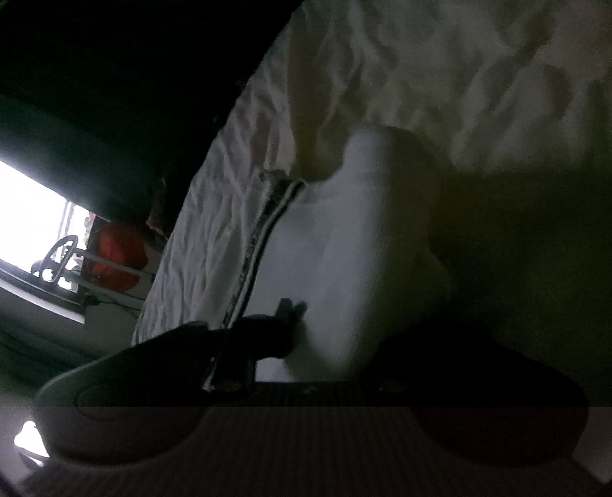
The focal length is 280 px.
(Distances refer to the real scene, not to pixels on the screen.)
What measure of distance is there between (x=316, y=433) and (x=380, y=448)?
0.012 m

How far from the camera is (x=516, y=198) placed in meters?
0.123

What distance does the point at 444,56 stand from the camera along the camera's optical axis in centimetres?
18.6

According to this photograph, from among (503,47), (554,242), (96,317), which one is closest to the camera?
(554,242)

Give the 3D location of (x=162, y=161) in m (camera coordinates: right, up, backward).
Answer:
(-0.740, 0.396, -1.240)

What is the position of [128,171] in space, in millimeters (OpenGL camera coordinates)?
(-912, 345, -1178)

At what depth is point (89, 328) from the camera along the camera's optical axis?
4.504 feet

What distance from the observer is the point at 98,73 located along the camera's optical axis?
36.02 inches

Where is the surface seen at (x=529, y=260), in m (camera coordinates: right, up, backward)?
(0.111, -0.010, -0.113)

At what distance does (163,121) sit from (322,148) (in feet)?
4.182

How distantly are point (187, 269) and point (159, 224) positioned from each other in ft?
2.836

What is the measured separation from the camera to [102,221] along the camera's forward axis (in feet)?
3.692

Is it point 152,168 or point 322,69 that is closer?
point 322,69

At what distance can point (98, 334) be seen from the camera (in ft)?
4.621

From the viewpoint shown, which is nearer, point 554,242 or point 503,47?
point 554,242

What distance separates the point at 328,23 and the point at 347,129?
27.4cm

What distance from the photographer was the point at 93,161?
1071 millimetres

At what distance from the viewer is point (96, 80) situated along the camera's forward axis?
36.79 inches

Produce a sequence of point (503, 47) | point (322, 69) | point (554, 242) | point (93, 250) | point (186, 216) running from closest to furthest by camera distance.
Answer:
point (554, 242) → point (503, 47) → point (322, 69) → point (186, 216) → point (93, 250)

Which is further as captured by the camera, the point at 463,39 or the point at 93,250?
the point at 93,250

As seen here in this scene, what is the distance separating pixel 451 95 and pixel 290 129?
0.639 ft

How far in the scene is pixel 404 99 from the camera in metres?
0.212

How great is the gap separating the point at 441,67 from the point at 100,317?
1.998 metres
